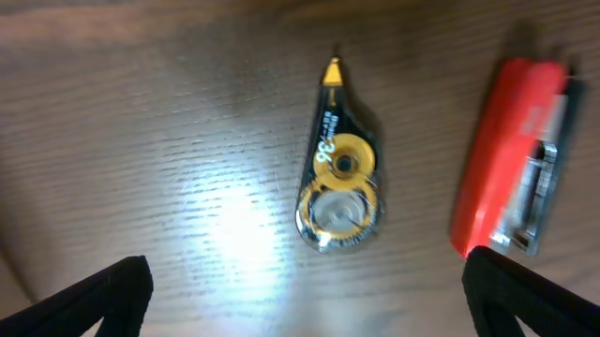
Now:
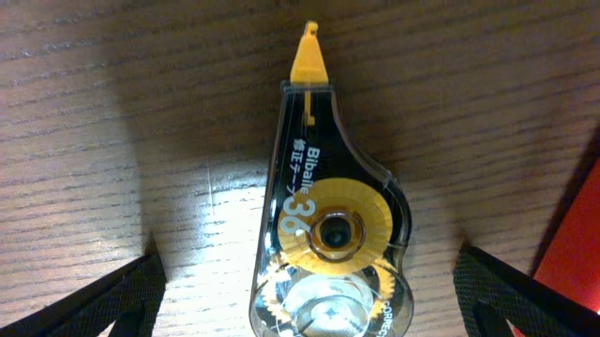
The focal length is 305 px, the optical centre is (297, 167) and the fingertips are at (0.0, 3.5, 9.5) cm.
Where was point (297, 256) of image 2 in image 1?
[323, 178]
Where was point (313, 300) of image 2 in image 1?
[331, 206]
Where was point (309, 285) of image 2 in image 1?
[329, 197]
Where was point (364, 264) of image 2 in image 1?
[359, 183]
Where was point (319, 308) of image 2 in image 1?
[333, 212]
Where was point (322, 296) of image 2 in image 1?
[336, 204]
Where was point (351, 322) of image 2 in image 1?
[351, 220]
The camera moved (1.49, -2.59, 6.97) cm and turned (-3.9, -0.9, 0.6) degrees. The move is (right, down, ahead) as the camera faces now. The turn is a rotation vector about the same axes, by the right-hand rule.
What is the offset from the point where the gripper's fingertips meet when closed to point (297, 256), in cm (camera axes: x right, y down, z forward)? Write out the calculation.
In image 1: (323, 178)
Lens distortion: small
Without the rotation = (323, 178) rotated by (3.9, 0.9, -0.6) degrees = (328, 157)
Parallax in y = 157 − 256 = -99 px
Pixels from centre = 157 − 167 = -10 px
Depth = (focal length × move down − pixels from centre × move ahead) ÷ parallax = (305 × (-2.59) − (-10) × 6.97) ÷ (-99) = (-789.95 − (-69.7)) ÷ (-99) = -720.25 ÷ (-99) = 7.3 cm
Right of the camera = (x − centre x) × depth ÷ focal length = (297 − 297) × 7.3 ÷ 305 = 0.0 cm
Down from the camera = (y − centre y) × depth ÷ focal length = (256 − 167) × 7.3 ÷ 305 = 2.1 cm
Offset = (right, down, depth) − fingertips = (0.0, 2.1, 7.3) − (0.0, 3.5, 9.5) = (0.0, -1.4, -2.2) cm
Between the fingers? no
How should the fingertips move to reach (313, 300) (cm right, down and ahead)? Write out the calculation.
In image 1: (331, 206)
Lens distortion: small
Without the rotation = (331, 206) rotated by (3.9, 0.9, -0.6) degrees = (336, 185)
Parallax in y = 185 − 300 = -115 px
Pixels from centre = 185 − 167 = 18 px
Depth = (focal length × move down − pixels from centre × move ahead) ÷ parallax = (305 × (-2.59) − 18 × 6.97) ÷ (-115) = (-789.95 − 125.46) ÷ (-115) = -915.41 ÷ (-115) = 8.0 cm
Right of the camera = (x − centre x) × depth ÷ focal length = (313 − 297) × 8.0 ÷ 305 = 0.4 cm
Down from the camera = (y − centre y) × depth ÷ focal length = (300 − 167) × 8.0 ÷ 305 = 3.5 cm
Offset = (right, down, depth) − fingertips = (0.4, 3.5, 8.0) − (0.0, 3.5, 9.5) = (0.4, 0.0, -1.5) cm
Between the fingers? yes
